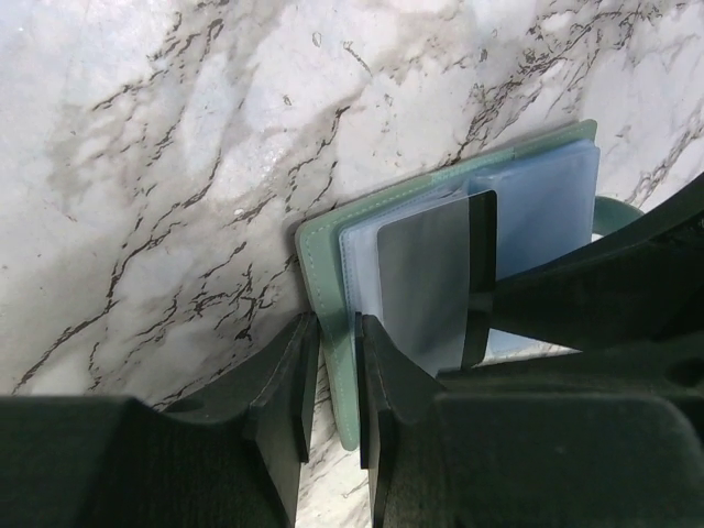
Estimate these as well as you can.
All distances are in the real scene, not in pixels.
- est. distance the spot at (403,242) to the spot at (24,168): 11 centimetres
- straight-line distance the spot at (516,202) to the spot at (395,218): 6 centimetres
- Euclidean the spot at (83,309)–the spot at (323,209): 7 centimetres
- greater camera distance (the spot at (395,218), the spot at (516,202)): the spot at (516,202)
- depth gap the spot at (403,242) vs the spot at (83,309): 5 centimetres
